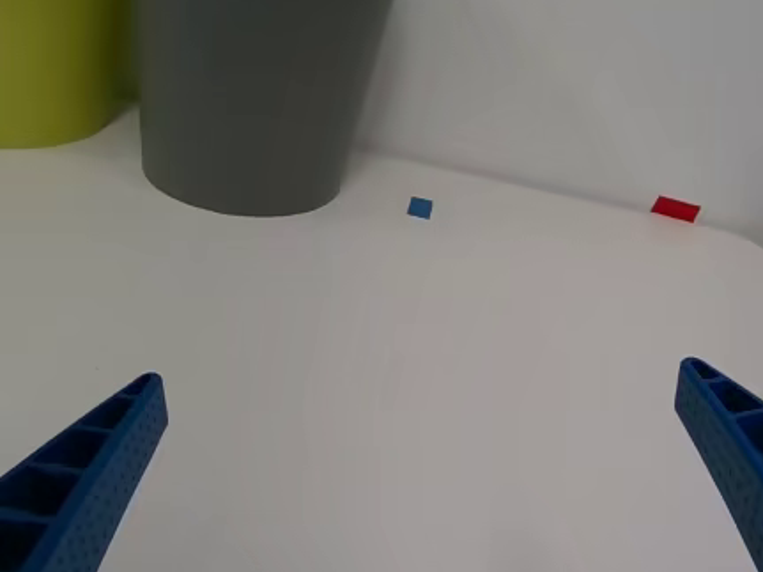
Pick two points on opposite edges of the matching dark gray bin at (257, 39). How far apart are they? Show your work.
Physical size ~ 16.2 cm
Opposite edges: (137, 22), (370, 72)
Size in pixels = sqrt((370 - 137)**2 + (72 - 22)**2) = 238 px
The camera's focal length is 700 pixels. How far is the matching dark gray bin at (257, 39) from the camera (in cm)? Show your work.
Depth = focal length * physical size / size in pixels = 700 * 16.2 / 238 = 47.6 cm
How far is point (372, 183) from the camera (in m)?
0.606
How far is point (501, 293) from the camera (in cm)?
48.0
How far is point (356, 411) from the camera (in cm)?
34.0
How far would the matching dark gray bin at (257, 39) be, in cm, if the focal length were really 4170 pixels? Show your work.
Depth = focal length * physical size / size in pixels = 4170 * 16.2 / 238 = 283.8 cm
